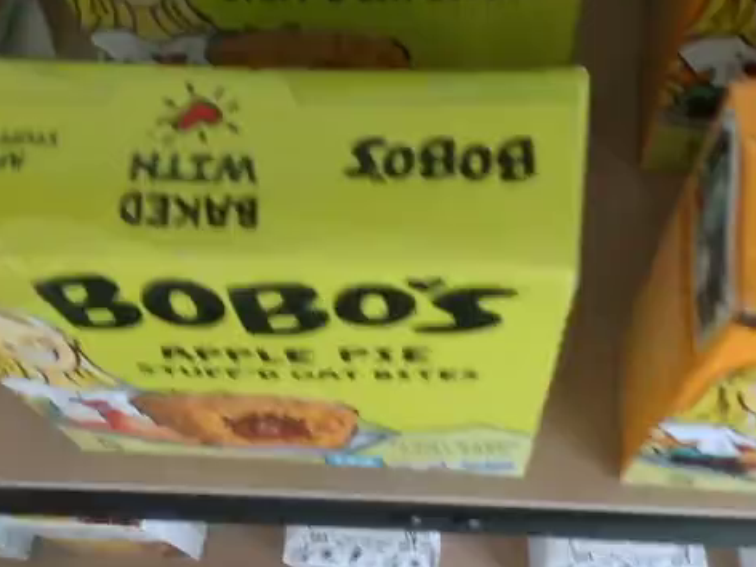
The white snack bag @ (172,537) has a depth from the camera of 0.893 metres.
